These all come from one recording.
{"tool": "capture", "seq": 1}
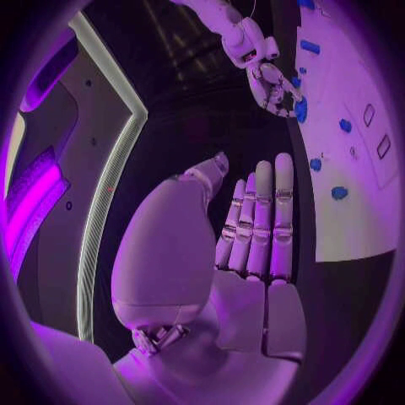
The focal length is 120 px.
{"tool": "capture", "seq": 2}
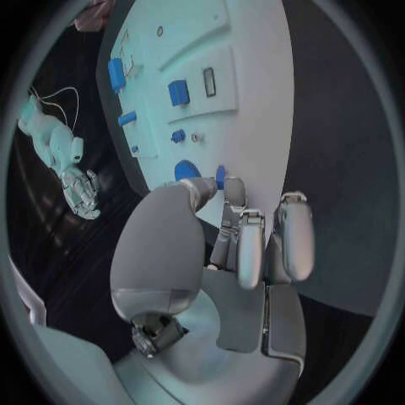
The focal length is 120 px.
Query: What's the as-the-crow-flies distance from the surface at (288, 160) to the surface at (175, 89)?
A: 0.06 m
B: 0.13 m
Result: B
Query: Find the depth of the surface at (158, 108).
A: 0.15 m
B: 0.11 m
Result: A
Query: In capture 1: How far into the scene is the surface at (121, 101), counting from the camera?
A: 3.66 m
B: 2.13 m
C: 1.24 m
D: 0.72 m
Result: C
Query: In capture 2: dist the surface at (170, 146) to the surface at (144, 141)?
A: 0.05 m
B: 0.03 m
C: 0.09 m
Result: C
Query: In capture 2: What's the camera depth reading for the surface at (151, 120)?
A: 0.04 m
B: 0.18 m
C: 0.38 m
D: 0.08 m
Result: B
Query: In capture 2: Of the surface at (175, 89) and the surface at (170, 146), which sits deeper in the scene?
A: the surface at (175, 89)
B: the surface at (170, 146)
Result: B
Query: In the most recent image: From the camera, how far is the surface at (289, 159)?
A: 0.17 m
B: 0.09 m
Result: B
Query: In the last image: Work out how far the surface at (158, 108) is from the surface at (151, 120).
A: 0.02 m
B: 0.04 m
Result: B
